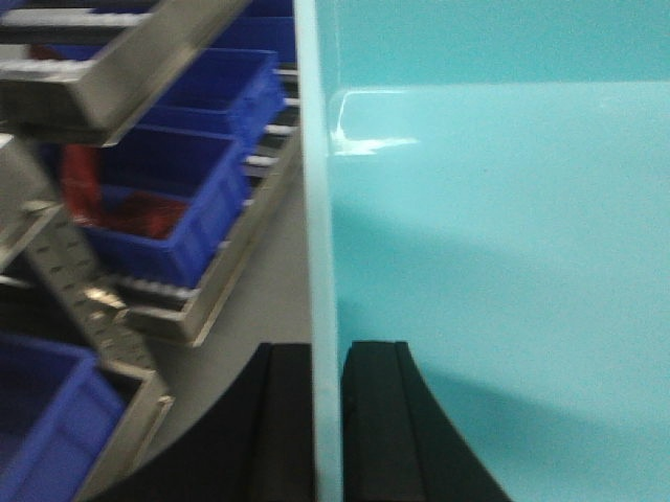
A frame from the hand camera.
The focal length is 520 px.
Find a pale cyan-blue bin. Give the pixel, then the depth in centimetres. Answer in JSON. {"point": [503, 208], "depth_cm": 20.5}
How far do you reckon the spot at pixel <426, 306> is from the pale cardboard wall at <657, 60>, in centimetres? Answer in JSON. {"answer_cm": null}
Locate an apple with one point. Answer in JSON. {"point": null}
